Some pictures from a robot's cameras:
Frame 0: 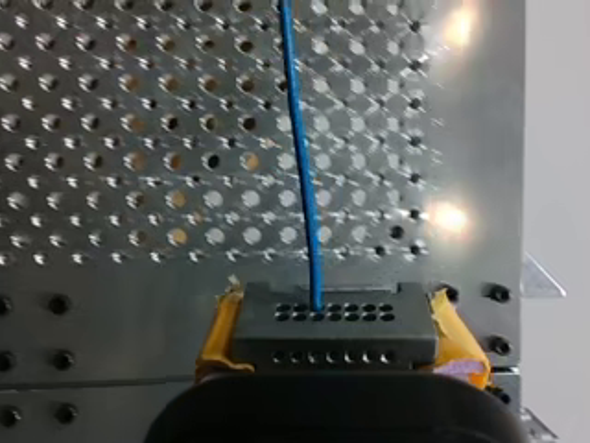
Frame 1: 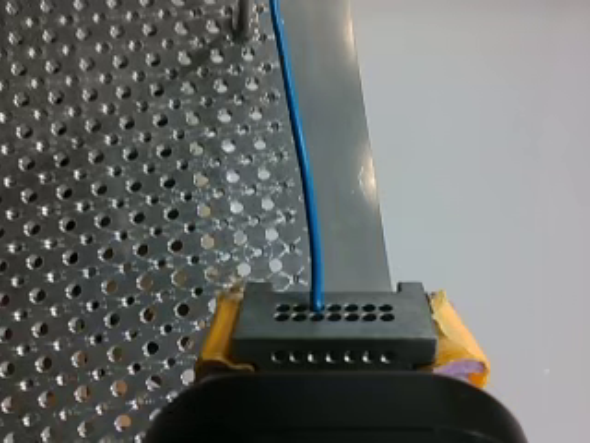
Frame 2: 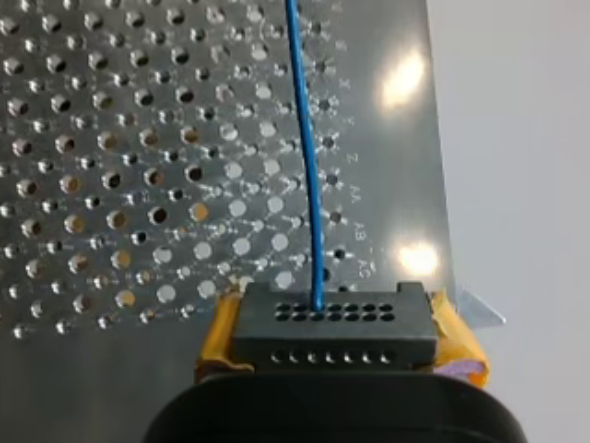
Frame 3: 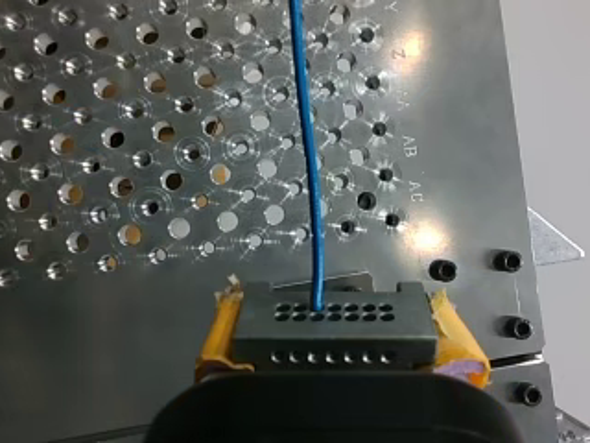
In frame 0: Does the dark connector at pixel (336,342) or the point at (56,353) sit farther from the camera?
The point at (56,353)
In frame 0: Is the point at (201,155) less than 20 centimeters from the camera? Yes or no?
No
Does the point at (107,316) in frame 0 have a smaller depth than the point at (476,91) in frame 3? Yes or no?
No
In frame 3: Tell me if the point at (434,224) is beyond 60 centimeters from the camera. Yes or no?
No
